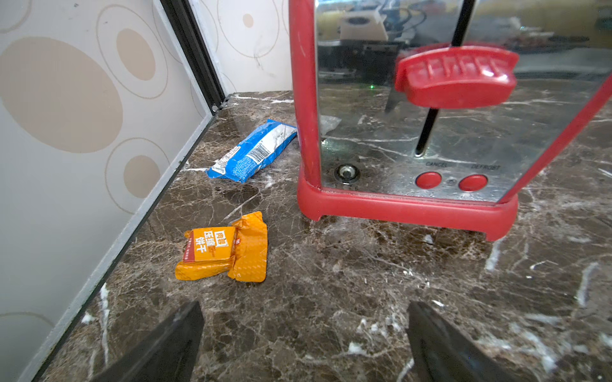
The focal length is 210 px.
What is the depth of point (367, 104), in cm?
12.1
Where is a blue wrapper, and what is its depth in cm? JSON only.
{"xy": [258, 150], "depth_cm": 26.3}
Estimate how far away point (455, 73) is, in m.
0.089
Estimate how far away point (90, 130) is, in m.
0.245
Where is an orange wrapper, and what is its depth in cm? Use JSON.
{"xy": [222, 248], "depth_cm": 18.6}
